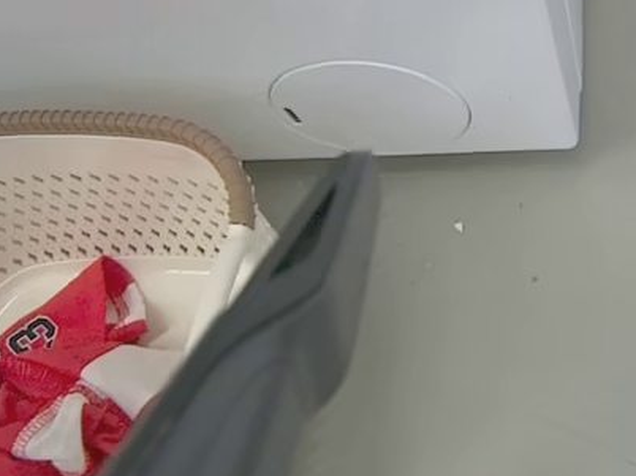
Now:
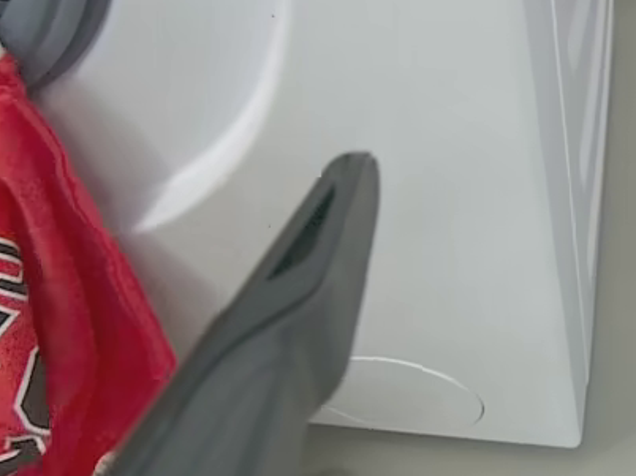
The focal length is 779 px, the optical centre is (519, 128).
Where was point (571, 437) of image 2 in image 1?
[568, 138]
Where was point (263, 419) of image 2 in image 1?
on the gripper
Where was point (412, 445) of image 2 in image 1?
[403, 172]
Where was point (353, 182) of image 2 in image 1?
on the gripper
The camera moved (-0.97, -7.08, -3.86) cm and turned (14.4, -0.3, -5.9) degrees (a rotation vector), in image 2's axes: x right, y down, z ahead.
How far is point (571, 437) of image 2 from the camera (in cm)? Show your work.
Match in image 1: (568, 138)
Lens distortion: small
Corrected for the turn = (568, 138) rotated by (-14.4, 0.3, 5.9) degrees = (562, 344)
Disparity in y = 344 − 437 = -93 px
Pixels from centre = 344 − 128 = 216 px
Depth = (focal length × move down − pixels from centre × move ahead) / disparity = (779 × (-7.08) − 216 × (-3.86)) / (-93) = (-5515.32 − (-833.76)) / (-93) = -4681.56 / (-93) = 50.3 cm
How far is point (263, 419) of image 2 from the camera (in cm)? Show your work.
Match in image 1: it moves with the camera, so can't triangulate
Depth by eye ≈ 7.4 cm
